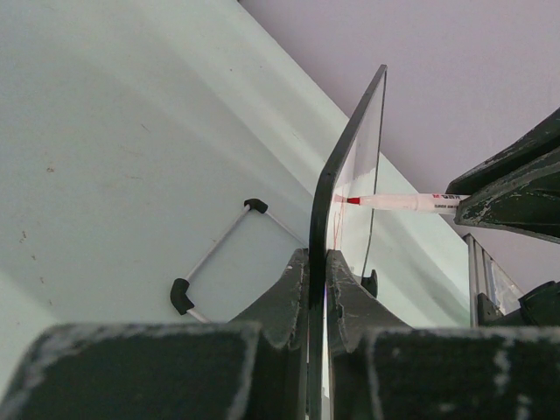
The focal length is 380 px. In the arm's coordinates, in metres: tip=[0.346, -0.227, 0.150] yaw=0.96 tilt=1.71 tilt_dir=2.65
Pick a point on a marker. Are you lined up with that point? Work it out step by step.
Marker: pixel (426, 203)
Spot straight below the gripper: (162, 394)
Error right in the picture ≈ 0.048 m
Error up in the picture ≈ 0.048 m
Picture right, in the arm's axes = (cos(yaw), sin(yaw)) = (cos(0.96), sin(0.96)) = (0.574, 0.819)
Picture up, in the arm's axes = (-sin(yaw), cos(yaw)) = (-0.819, 0.574)
Move = error right × picture right + error up × picture up = 0.048 × (0.574, 0.819) + 0.048 × (-0.819, 0.574) = (-0.012, 0.067) m
Target = tip + move = (0.346, -0.227) + (-0.012, 0.067) = (0.334, -0.160) m
Length of the move = √((-0.012)² + 0.067²) = 0.068 m
Lined up (within 0.02 m)? 0.068 ≥ 0.02, so no
